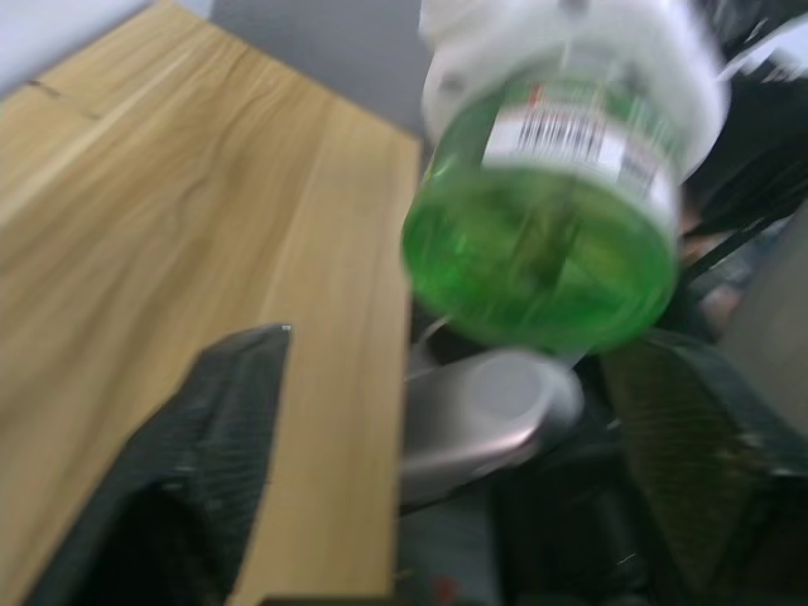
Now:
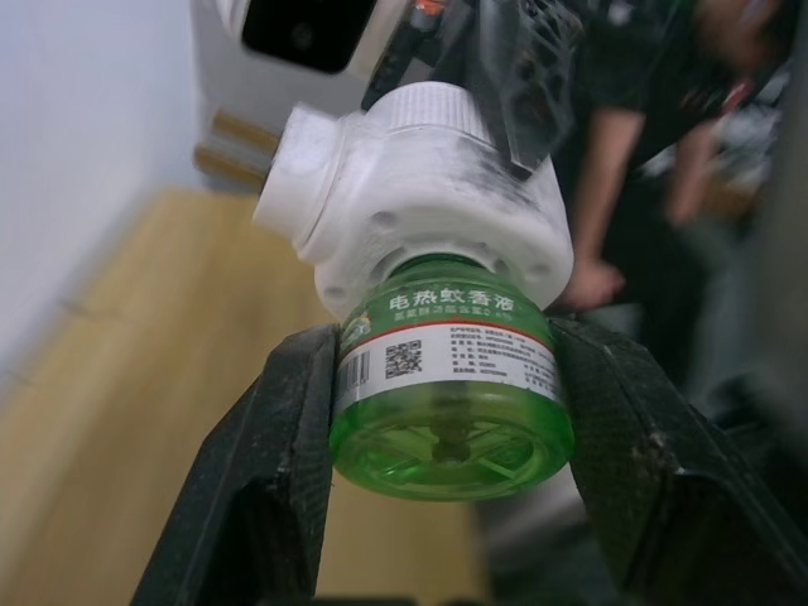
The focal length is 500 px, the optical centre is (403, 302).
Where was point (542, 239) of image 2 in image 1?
moved
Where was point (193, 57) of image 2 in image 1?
out of view
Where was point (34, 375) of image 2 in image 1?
out of view
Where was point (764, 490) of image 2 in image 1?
on the gripper
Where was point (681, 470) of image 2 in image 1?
on the gripper
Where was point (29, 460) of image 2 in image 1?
out of view
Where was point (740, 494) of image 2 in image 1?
on the gripper
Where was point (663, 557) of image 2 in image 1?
on the gripper
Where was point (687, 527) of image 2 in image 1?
on the gripper
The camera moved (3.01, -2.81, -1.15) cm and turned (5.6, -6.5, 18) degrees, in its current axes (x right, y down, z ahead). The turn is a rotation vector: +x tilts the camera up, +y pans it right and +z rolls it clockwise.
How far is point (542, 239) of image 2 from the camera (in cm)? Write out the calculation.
Same point in image 1: it moved, so can't triangulate
Depth ≈ 9.7 cm
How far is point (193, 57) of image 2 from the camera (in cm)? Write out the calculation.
Same point in image 1: out of view, so can't triangulate
Depth ≈ 65.3 cm
